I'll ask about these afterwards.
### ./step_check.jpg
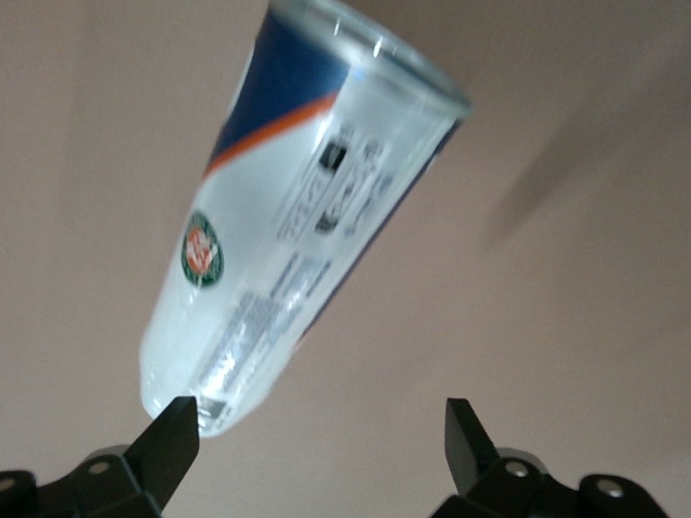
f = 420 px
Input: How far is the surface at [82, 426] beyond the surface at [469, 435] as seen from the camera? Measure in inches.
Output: 9.0
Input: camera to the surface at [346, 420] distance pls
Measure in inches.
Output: 12.1
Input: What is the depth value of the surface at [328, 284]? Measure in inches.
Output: 6.3
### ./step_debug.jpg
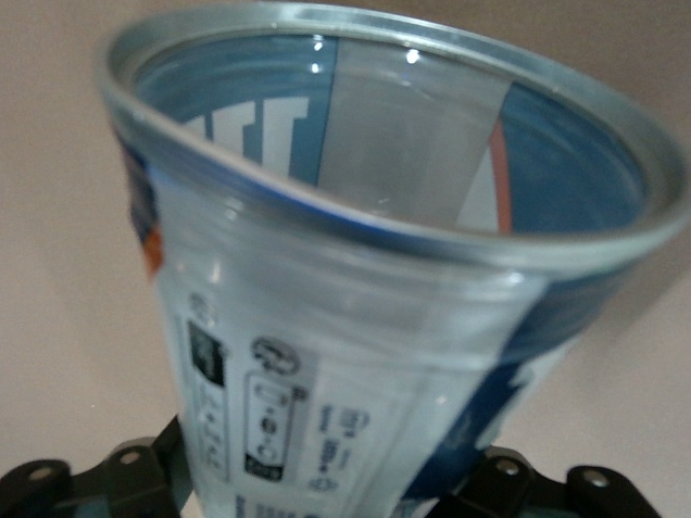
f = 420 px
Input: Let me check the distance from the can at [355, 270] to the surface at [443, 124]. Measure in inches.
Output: 2.0
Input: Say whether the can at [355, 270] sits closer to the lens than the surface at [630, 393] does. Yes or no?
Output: yes
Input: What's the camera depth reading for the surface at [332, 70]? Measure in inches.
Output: 3.7
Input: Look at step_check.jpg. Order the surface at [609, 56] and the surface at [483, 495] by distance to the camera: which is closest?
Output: surface at [483, 495]
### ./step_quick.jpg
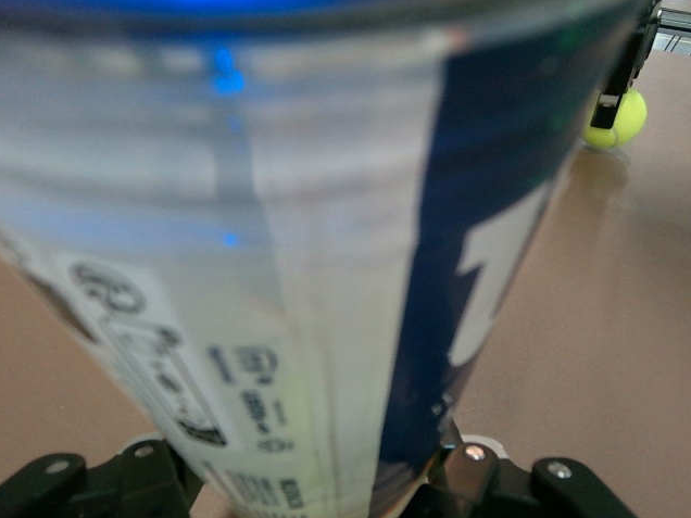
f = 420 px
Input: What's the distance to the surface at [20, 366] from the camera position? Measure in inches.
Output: 9.2
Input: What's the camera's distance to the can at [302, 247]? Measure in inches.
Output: 2.1
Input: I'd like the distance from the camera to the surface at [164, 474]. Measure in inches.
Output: 4.0
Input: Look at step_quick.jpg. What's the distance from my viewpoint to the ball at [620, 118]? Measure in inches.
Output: 18.5
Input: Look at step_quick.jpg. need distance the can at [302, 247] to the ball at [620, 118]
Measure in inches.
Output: 21.5
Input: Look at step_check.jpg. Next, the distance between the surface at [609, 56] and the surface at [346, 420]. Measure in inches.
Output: 10.5
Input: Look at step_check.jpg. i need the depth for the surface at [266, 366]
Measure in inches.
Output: 7.3
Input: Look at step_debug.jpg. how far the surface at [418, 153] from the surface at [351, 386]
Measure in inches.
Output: 2.5
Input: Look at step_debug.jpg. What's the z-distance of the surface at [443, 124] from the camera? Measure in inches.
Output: 3.8
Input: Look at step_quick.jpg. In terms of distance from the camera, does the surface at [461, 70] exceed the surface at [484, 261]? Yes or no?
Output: no
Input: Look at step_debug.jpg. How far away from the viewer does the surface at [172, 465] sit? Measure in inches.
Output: 4.6
